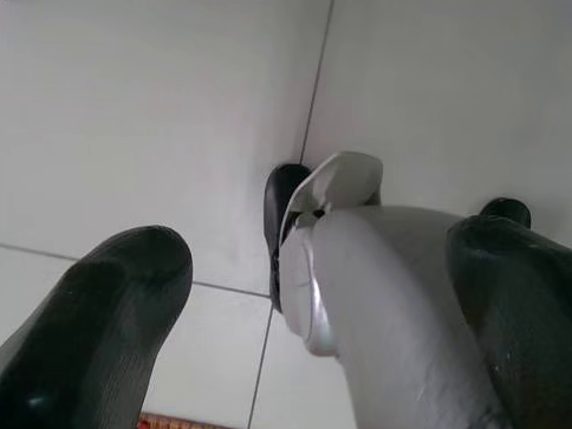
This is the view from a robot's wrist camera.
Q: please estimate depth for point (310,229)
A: approx. 27.9 cm
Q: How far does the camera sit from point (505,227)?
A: approx. 8.9 cm
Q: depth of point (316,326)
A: approx. 25.8 cm
